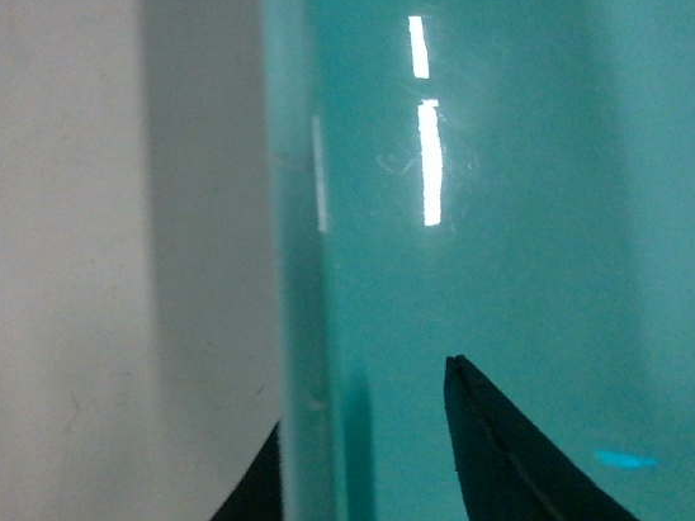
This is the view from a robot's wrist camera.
**Question:** Given the point at (540,488) and the point at (575,70), return the one farther from the camera.
a) the point at (540,488)
b) the point at (575,70)
**Answer:** b)

**Question:** What is the depth value of the point at (42,8)?
a) 5 cm
b) 9 cm
c) 30 cm
d) 17 cm
**Answer:** d)

**Question:** distance from camera to the point at (12,235)?
a) 54 cm
b) 36 cm
c) 24 cm
d) 16 cm
**Answer:** d)

**Question:** Taking depth into account, what's the distance between the point at (42,8) and the point at (575,70)?
a) 10 cm
b) 3 cm
c) 17 cm
d) 5 cm
**Answer:** c)

**Question:** Give me the depth of the point at (671,387).
a) 27 cm
b) 15 cm
**Answer:** b)

**Question:** In three-dimensional space, how far apart are the point at (12,235) and the point at (671,387)?
a) 10 cm
b) 21 cm
**Answer:** b)

